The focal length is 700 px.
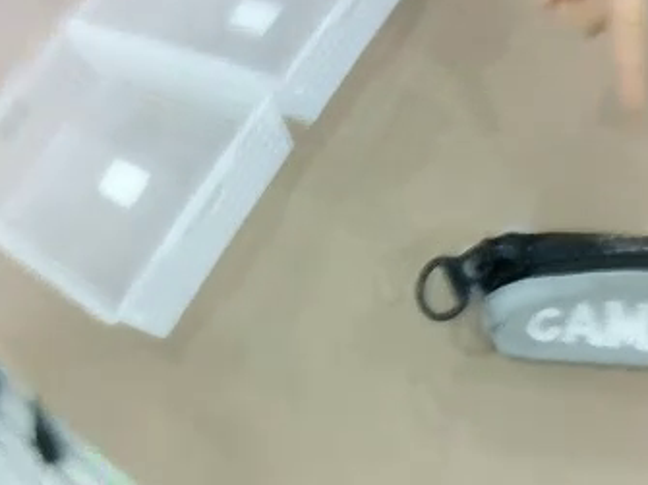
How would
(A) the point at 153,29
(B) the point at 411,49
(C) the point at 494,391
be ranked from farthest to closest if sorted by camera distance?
1. (A) the point at 153,29
2. (B) the point at 411,49
3. (C) the point at 494,391

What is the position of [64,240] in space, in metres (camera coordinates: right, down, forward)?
(-0.240, -0.005, 0.623)

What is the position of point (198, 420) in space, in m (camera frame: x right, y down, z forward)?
(-0.093, 0.130, 0.500)

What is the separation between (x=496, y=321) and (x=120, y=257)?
1.086 ft

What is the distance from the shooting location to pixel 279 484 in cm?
45.9

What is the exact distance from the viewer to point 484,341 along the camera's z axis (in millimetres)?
456

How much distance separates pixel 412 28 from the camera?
598 mm

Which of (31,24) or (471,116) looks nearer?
(471,116)

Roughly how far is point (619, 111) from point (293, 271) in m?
0.278

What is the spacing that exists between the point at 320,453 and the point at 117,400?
7.00 inches

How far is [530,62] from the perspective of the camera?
0.542 m

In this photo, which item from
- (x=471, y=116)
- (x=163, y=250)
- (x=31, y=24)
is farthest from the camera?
(x=31, y=24)

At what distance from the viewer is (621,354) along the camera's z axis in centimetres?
40.4

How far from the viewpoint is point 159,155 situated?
2.054 ft

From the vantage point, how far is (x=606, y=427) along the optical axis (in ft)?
1.328

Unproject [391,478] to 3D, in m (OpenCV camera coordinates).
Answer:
(0.044, 0.152, 0.436)

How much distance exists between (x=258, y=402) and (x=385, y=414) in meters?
0.095

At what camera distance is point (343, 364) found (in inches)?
18.99

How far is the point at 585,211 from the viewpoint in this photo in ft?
1.549

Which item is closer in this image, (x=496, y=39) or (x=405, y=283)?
(x=405, y=283)

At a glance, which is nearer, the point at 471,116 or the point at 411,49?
the point at 471,116

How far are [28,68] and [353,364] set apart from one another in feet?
1.462

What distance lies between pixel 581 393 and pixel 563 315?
0.198 feet
